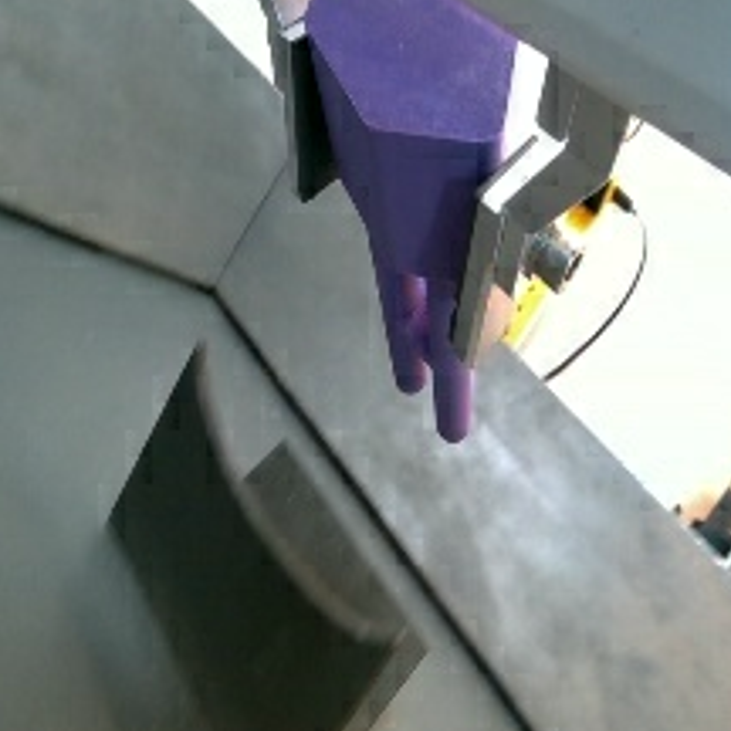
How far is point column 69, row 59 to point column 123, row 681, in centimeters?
34.5 cm
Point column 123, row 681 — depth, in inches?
7.4 in
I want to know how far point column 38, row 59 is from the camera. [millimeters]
361 mm
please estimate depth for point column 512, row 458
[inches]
18.0 in
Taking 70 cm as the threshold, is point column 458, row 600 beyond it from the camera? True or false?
false
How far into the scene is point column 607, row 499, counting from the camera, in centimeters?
45.1 cm
